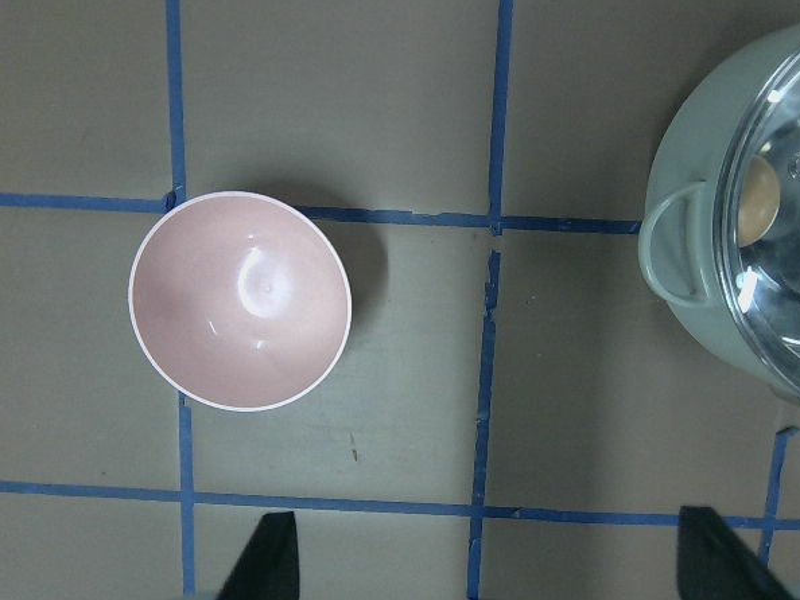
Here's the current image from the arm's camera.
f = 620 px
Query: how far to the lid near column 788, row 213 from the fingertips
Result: Around 14.7 inches, I'd say.
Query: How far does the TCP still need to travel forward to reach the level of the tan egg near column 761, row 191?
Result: The tan egg near column 761, row 191: 9.7 inches.
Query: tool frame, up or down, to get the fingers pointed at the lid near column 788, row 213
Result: To aim directly at the lid near column 788, row 213, the end effector must shift, in its own frame, up.
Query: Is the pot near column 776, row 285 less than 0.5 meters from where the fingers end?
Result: Yes
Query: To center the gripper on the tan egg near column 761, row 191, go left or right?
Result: The answer is right.
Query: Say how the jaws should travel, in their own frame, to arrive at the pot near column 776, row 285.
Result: Measured from the fingertips in the tool frame, the pot near column 776, row 285 lies 8.8 inches to the right, 1.5 inches up and 11.1 inches forward.
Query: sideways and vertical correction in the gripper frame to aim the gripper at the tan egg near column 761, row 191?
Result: The gripper should go 7.5 inches to the right and 3.9 inches up.
